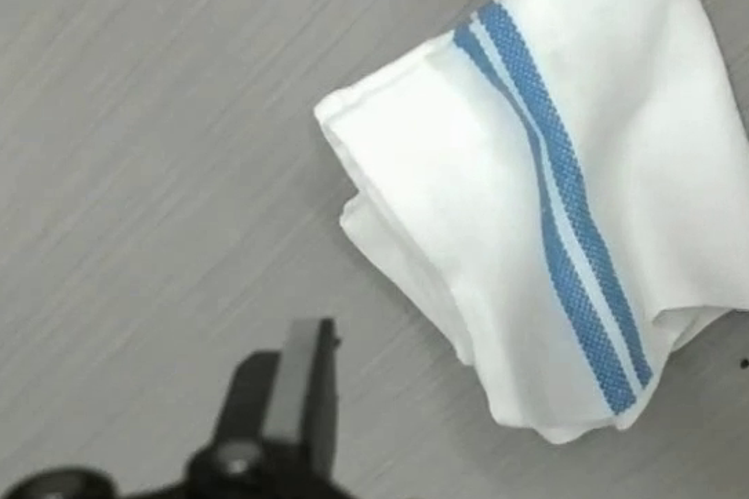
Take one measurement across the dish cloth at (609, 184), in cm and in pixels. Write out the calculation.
Actual size ≈ 14.4 cm
Opposite edges: (411, 300), (736, 110)
Size in pixels = sqrt((736 - 411)^2 + (300 - 110)^2) = 376 px
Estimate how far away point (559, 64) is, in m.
0.317
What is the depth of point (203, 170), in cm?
40.1
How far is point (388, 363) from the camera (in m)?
0.434
